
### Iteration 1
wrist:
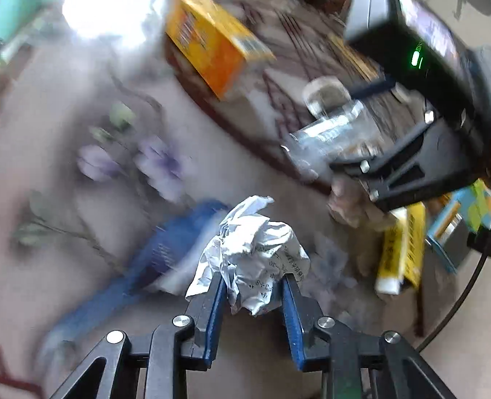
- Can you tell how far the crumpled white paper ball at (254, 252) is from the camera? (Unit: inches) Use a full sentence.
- The scene depth at the crumpled white paper ball at (254, 252) is 4.4 in.

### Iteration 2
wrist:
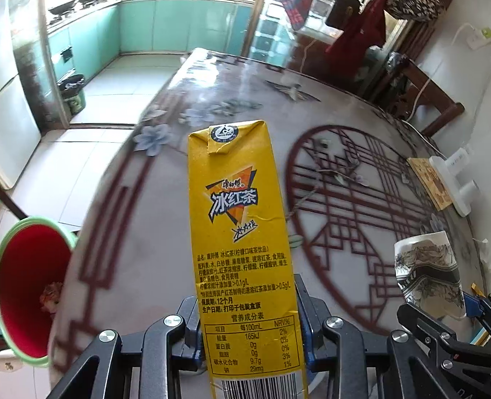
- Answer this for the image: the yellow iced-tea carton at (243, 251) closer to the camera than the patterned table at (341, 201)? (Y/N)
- Y

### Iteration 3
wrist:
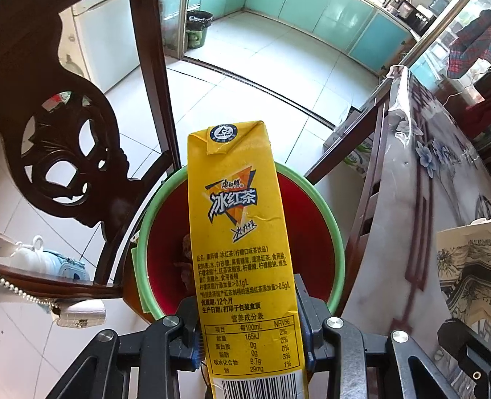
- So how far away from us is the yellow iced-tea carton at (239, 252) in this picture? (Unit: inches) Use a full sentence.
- The yellow iced-tea carton at (239, 252) lies at roughly 3.0 in from the camera.
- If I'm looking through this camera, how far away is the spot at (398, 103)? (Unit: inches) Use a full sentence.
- Relative to the camera, the spot at (398, 103) sits at a depth of 13.8 in.
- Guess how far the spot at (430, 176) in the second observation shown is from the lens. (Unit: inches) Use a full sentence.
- The picture puts the spot at (430, 176) in the second observation shown at a depth of 17.6 in.
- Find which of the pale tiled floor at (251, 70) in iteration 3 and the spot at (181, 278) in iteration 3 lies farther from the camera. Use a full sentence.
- Depth comparison of the pale tiled floor at (251, 70) in iteration 3 and the spot at (181, 278) in iteration 3: the farther is the pale tiled floor at (251, 70) in iteration 3.
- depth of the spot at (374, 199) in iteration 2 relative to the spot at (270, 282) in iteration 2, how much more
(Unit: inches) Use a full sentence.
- The depth gap between the spot at (270, 282) in iteration 2 and the farther spot at (374, 199) in iteration 2 is 10.3 in.
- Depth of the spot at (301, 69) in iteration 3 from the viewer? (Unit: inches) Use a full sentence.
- From the look of it, the spot at (301, 69) in iteration 3 is 61.1 in from the camera.
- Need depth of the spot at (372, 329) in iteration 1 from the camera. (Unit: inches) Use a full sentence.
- The spot at (372, 329) in iteration 1 lies at roughly 8.0 in from the camera.
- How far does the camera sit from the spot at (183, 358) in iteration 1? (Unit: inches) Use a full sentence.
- The spot at (183, 358) in iteration 1 lies at roughly 2.4 in from the camera.
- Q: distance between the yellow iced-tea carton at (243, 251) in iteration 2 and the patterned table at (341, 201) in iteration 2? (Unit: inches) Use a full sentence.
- Taking depth into account, the yellow iced-tea carton at (243, 251) in iteration 2 and the patterned table at (341, 201) in iteration 2 are 10.8 in apart.
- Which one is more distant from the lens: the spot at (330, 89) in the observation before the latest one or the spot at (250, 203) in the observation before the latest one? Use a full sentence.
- Looking at the spot at (330, 89) in the observation before the latest one and the spot at (250, 203) in the observation before the latest one, the one further back is the spot at (330, 89) in the observation before the latest one.
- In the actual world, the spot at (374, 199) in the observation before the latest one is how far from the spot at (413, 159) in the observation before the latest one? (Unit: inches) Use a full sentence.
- From the spot at (374, 199) in the observation before the latest one to the spot at (413, 159) in the observation before the latest one it is 10.6 in.
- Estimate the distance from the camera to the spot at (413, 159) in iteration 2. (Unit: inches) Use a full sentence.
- The estimated depth of the spot at (413, 159) in iteration 2 from the camera is 17.8 in.
